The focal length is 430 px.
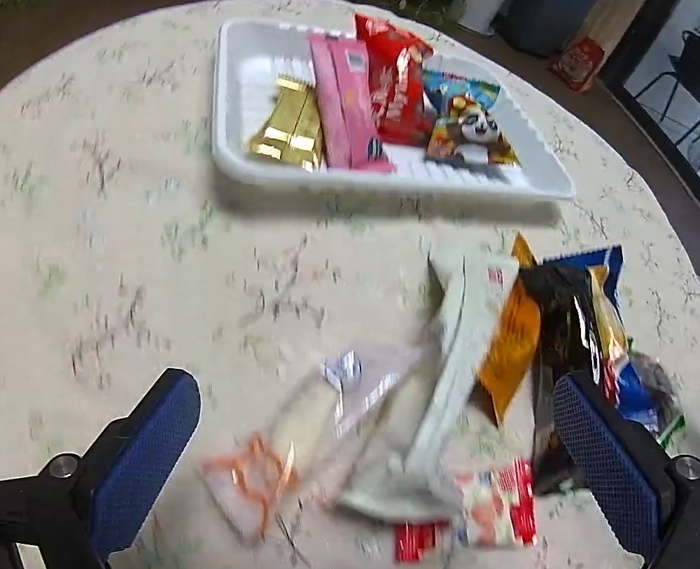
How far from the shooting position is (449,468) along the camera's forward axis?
21.0 cm

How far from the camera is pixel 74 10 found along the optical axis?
110.2 cm

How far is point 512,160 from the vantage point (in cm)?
33.9

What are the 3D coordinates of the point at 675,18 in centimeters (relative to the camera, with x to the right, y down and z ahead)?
(190.4, -153.2, 163.2)

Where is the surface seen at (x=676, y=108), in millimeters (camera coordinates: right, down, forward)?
(1939, -1017, 1869)

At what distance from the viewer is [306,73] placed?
359 mm

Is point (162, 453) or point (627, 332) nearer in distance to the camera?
point (162, 453)

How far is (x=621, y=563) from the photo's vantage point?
0.190m

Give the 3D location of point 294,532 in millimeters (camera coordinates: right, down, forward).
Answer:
(-27, 113, 174)

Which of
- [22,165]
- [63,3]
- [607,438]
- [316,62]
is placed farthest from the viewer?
[63,3]

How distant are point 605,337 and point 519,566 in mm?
149

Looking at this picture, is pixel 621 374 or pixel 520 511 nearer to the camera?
pixel 520 511

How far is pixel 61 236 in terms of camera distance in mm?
214

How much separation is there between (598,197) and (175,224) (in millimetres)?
413

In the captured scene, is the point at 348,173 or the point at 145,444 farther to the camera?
the point at 348,173

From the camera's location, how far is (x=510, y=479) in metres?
0.211

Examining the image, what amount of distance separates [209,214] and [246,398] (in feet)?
0.382

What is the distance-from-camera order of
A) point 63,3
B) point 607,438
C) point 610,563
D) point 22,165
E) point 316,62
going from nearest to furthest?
point 607,438, point 610,563, point 22,165, point 316,62, point 63,3

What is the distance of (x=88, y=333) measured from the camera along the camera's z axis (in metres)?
0.193

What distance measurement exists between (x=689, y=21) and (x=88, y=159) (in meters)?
2.956

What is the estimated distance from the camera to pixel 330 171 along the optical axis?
26.2cm

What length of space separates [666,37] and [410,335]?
9.169ft

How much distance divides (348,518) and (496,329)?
0.424ft
